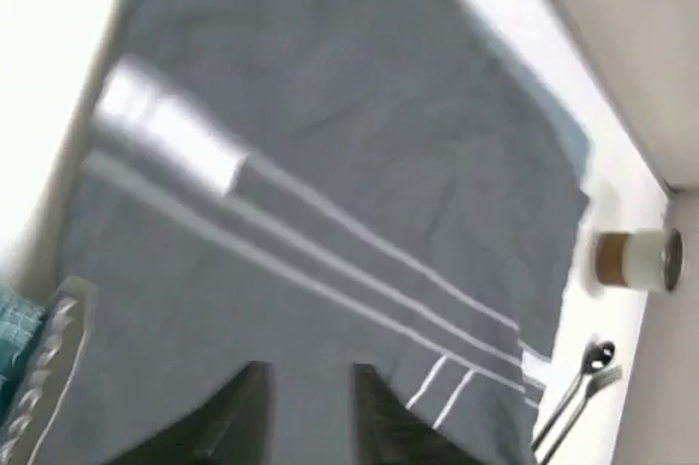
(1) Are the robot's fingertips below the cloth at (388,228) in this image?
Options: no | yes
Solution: yes
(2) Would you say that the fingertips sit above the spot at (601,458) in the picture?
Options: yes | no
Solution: yes
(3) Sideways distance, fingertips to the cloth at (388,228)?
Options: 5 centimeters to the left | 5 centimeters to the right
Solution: 5 centimeters to the right
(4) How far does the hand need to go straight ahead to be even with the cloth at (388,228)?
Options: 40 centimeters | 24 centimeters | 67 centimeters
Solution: 24 centimeters
